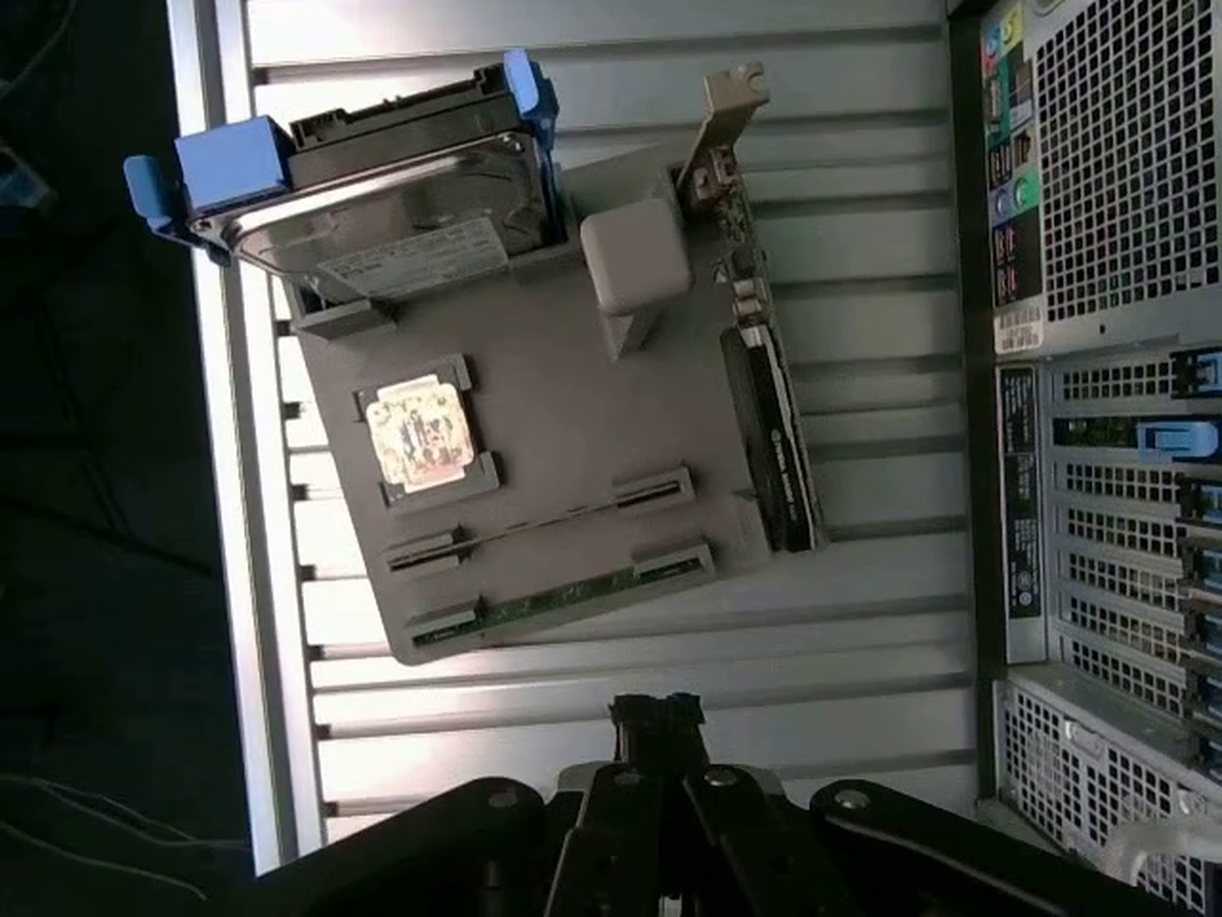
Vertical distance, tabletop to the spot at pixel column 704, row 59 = 0.0 centimetres
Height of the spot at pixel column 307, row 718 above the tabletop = 0.0 centimetres
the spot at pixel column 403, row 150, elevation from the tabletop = 15.5 centimetres
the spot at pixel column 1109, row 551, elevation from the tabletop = 6.2 centimetres
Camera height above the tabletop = 36.7 centimetres
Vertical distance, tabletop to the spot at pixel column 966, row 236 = 1.7 centimetres
